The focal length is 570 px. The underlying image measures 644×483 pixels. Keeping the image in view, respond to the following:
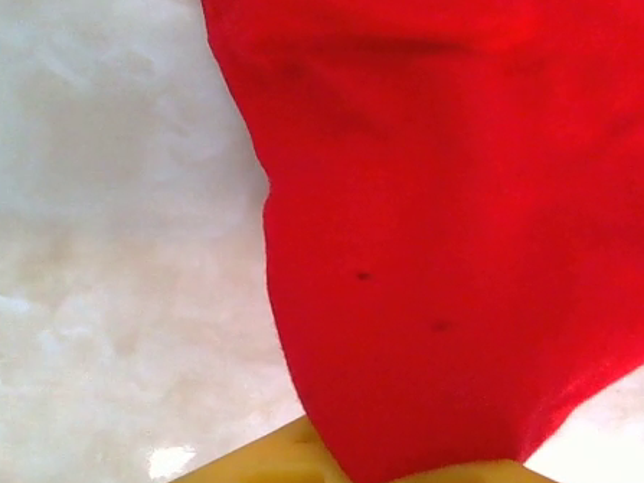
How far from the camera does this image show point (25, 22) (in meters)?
0.188

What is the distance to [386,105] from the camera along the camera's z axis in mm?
180

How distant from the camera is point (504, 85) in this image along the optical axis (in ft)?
0.594

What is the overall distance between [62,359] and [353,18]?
14.6 cm

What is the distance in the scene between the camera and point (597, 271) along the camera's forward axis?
175mm

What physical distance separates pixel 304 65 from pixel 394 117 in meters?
0.033

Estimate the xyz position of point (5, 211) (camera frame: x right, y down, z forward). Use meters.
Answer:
(-0.103, -0.010, 0.191)

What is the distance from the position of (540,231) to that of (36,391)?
0.570 feet

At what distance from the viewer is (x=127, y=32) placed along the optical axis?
188 millimetres

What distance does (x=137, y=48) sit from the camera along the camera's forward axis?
0.189 m

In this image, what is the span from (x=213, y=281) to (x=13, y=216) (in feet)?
0.224

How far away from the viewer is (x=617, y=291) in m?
0.174

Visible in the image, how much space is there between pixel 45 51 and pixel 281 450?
0.166 m

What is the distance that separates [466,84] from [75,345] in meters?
0.154

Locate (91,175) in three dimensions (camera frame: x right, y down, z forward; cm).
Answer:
(-7.5, -2.2, 19.1)

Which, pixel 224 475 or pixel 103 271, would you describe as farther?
pixel 103 271

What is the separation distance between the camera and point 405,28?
0.583 ft

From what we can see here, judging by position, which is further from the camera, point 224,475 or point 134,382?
point 134,382

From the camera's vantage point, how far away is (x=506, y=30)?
180 millimetres

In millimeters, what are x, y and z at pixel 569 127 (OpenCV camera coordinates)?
(83, -38, 184)
